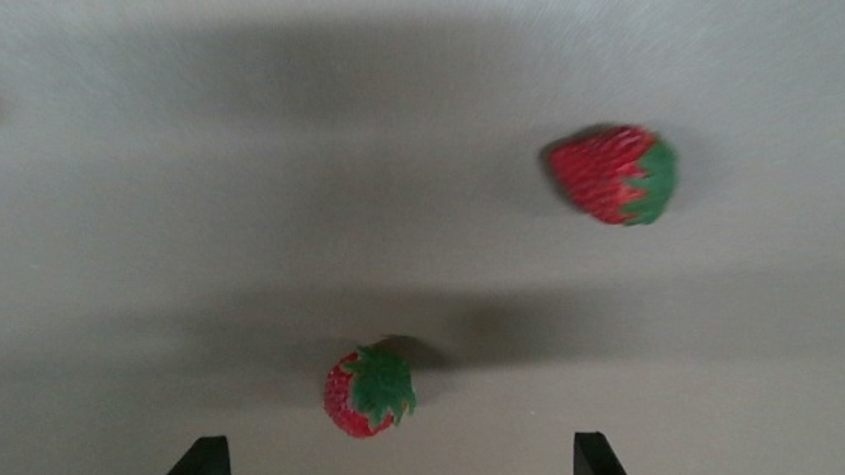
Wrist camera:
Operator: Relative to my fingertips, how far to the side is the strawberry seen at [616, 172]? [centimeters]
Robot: Maybe 6.5 centimeters right.
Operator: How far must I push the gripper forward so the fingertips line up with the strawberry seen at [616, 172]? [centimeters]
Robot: About 2.3 centimeters, forward only.
